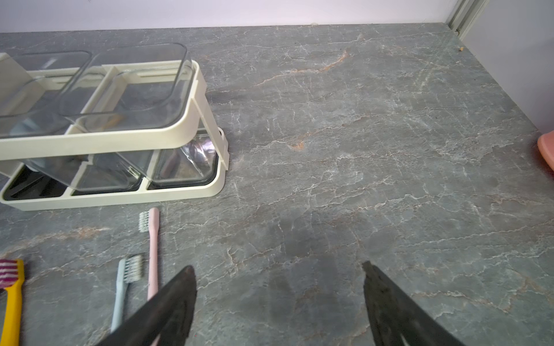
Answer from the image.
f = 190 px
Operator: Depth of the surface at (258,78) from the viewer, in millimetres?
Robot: roughly 320 mm
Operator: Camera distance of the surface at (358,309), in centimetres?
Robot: roughly 15.8 cm
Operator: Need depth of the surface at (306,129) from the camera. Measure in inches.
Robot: roughly 10.2 in
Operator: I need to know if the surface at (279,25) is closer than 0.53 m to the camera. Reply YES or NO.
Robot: YES
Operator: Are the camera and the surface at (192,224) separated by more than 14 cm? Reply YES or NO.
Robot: YES
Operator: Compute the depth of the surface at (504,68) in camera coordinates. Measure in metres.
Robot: roughly 0.321 m
